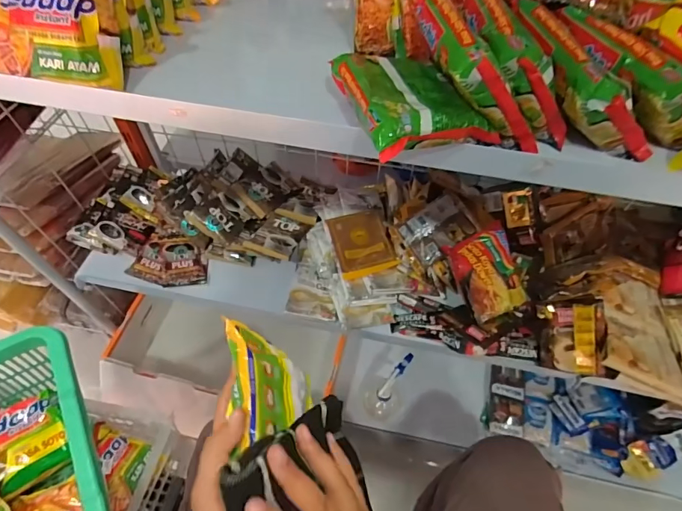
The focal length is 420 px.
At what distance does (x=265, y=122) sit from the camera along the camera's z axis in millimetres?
416

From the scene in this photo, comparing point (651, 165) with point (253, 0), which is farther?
point (253, 0)

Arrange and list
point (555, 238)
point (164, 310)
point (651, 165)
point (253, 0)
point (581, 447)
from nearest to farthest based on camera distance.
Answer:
point (651, 165) → point (253, 0) → point (555, 238) → point (581, 447) → point (164, 310)

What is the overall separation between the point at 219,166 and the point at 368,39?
45.7 centimetres

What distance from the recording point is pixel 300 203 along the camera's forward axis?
2.612 feet

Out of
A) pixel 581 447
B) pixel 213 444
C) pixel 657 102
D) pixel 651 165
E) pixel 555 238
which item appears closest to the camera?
pixel 213 444

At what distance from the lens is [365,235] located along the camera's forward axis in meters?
0.69

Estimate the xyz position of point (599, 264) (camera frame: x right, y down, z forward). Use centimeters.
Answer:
(40.0, 1.3, 64.3)

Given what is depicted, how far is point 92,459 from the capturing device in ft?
1.43

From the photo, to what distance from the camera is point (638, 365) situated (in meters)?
0.57

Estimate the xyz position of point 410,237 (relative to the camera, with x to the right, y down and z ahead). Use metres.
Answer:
(0.112, -0.028, 0.664)

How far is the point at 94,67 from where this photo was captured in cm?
37.6

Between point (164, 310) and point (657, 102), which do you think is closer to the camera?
point (657, 102)

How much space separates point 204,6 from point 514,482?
30.69 inches

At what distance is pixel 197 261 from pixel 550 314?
1.930 feet

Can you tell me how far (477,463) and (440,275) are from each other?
30.4cm

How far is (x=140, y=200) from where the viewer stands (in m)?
0.81

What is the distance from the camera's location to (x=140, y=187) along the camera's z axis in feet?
2.73

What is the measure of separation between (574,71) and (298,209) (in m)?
0.54

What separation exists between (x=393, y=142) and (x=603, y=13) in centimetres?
23.8

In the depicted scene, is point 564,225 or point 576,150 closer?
point 576,150

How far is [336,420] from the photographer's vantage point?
34.2cm

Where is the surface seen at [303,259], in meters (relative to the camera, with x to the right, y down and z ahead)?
(-0.068, 0.008, 0.759)
